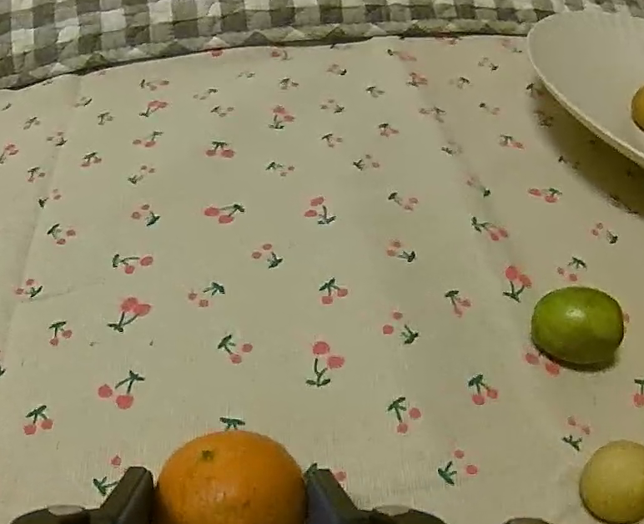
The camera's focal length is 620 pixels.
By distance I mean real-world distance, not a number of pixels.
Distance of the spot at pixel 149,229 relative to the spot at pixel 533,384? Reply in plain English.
Straight-line distance, the spot at pixel 533,384 to the spot at pixel 149,229: 167 millimetres.
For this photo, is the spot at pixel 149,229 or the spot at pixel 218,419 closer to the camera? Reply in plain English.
In this photo, of the spot at pixel 149,229 and the spot at pixel 218,419, the one closer to the camera is the spot at pixel 218,419.
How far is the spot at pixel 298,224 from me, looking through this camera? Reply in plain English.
The spot at pixel 298,224 appears at a camera distance of 260 millimetres.
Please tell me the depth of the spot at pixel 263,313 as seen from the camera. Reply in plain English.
The distance from the camera to the spot at pixel 263,313 is 226 millimetres.
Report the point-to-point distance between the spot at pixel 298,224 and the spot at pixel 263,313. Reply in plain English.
The spot at pixel 298,224 and the spot at pixel 263,313 sit about 50 millimetres from each other.
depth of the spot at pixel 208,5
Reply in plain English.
The distance between the lens and the spot at pixel 208,5 is 368 millimetres.
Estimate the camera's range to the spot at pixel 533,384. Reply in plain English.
Seen from the camera, the spot at pixel 533,384 lies at a depth of 204 millimetres.
